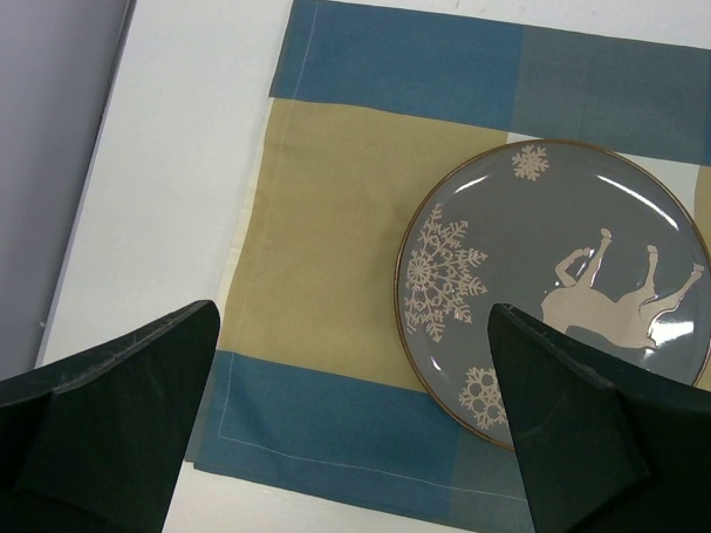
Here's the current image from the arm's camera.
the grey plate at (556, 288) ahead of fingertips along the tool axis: 105 millimeters
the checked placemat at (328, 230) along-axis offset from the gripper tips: 147 millimeters
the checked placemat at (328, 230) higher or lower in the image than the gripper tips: Higher
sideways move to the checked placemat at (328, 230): Left: 26 millimeters
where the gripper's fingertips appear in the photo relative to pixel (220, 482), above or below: Above
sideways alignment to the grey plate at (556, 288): Right: 135 millimeters
